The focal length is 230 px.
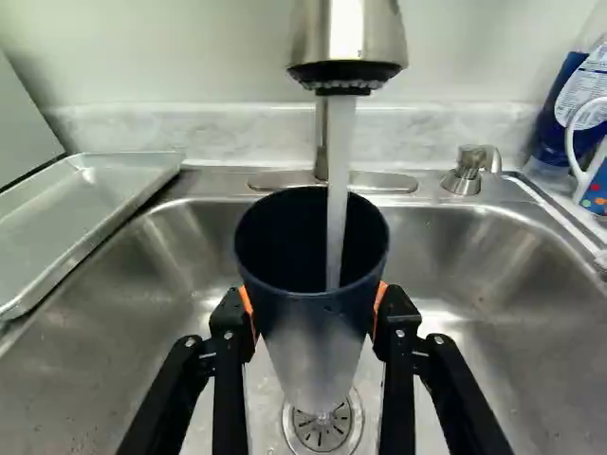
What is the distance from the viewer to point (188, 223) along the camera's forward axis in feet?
1.140

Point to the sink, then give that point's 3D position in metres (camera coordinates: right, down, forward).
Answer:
(474, 266), at (0.235, 0.044, 0.325)

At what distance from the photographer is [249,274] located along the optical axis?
0.310 feet

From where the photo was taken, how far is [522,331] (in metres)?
0.285

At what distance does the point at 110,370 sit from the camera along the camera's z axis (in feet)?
0.874

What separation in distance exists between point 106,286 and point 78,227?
3.73 inches

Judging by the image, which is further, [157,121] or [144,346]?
[157,121]

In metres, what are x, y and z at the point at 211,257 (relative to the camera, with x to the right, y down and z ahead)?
(-0.174, 0.036, 0.388)

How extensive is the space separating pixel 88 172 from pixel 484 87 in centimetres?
68.8

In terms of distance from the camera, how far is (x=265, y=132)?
0.389 meters

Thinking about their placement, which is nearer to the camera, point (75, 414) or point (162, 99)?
point (75, 414)

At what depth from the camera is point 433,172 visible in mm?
377

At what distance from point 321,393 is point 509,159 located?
0.469m

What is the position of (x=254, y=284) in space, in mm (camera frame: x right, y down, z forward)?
(-24, 20, 93)

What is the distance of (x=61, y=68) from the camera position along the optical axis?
0.360 meters

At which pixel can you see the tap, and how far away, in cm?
(350, 39), 7.7 cm

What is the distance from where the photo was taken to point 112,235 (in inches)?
10.51

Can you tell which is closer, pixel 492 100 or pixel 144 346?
pixel 144 346

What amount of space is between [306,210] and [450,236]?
10.57 inches
